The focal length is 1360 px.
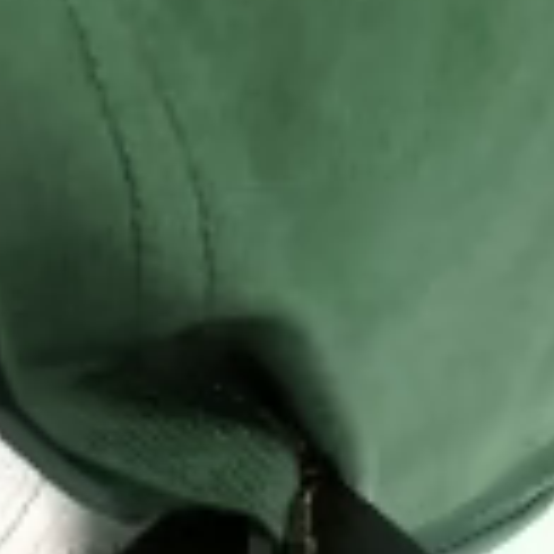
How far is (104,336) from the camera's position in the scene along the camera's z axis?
0.489ft

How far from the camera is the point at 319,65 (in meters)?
0.152

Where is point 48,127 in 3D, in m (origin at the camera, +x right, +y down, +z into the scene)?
(-0.022, -0.014, 0.128)

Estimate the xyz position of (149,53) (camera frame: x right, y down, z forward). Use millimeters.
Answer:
(-12, -22, 133)

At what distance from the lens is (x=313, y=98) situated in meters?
0.154

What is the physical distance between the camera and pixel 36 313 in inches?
5.58

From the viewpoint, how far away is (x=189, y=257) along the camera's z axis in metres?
0.149

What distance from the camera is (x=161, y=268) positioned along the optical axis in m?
0.147

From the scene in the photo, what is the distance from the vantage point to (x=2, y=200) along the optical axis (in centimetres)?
13.0

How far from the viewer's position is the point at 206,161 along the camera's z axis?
0.145 meters

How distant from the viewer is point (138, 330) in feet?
0.494
